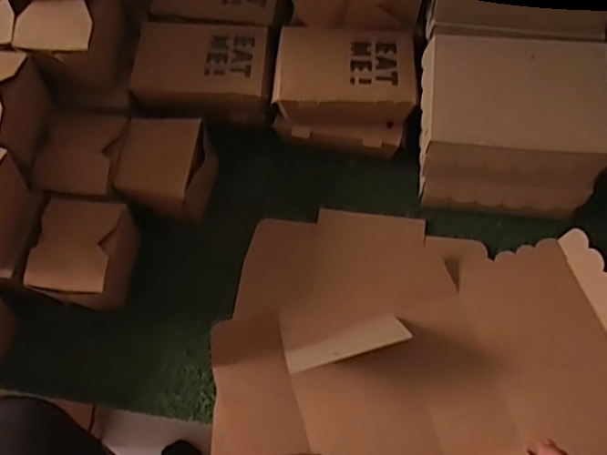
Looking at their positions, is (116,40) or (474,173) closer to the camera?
(474,173)

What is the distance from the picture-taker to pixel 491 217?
70.2 cm

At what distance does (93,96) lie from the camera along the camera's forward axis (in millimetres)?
642

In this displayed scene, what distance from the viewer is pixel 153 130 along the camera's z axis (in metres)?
0.66

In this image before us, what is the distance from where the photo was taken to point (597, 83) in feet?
1.89

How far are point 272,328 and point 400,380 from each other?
0.456ft

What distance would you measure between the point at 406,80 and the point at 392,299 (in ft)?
0.77

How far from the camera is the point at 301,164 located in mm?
733

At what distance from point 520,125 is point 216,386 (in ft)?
1.27

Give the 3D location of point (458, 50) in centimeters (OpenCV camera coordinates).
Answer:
(15.1, -17.3, 59.9)

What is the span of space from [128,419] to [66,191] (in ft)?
1.80

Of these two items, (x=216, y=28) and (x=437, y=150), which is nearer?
(x=437, y=150)

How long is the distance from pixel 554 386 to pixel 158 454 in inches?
26.75

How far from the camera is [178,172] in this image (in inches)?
25.42

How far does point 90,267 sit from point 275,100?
0.838 feet

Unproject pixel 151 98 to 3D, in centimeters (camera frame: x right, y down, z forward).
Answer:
(-16.6, -14.1, 67.4)

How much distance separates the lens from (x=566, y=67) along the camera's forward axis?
1.913ft

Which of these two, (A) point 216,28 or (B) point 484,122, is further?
(A) point 216,28

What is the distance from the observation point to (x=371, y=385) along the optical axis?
61.5 centimetres

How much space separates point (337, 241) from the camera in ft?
2.29

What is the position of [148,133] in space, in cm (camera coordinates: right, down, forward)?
(-16.7, -10.1, 66.2)
